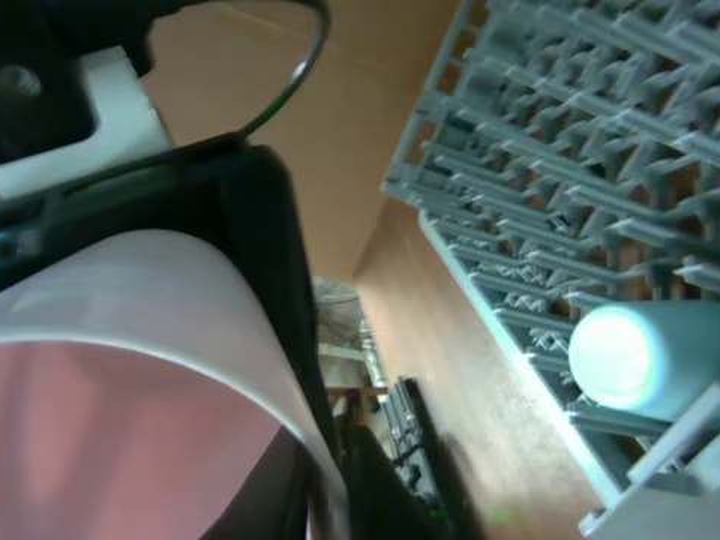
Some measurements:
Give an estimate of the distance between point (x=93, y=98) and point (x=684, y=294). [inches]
The distance is about 14.7 inches.
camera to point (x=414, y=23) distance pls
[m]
About 0.762 metres from the camera.
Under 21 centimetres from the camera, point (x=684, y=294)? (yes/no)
No
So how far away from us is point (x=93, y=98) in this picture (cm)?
Looks like 12.4 centimetres.
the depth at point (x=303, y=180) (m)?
Close to 0.858 metres.
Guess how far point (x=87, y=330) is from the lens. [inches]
It's 2.5 inches away.
